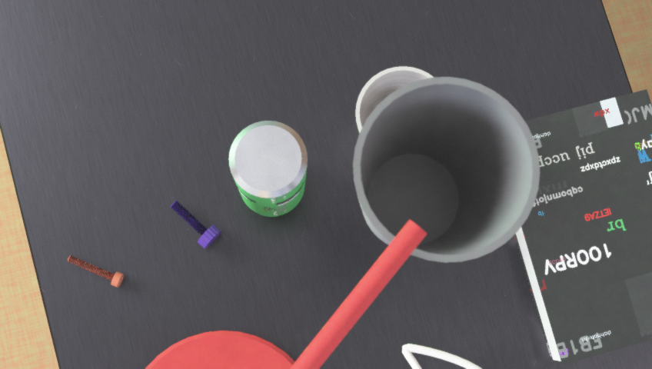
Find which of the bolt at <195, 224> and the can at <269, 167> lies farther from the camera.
the bolt
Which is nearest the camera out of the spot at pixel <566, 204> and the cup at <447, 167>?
the cup at <447, 167>
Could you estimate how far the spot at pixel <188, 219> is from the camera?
around 72.4 centimeters
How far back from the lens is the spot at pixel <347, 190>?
around 74.5 centimeters
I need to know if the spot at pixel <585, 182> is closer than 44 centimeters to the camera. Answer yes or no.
no
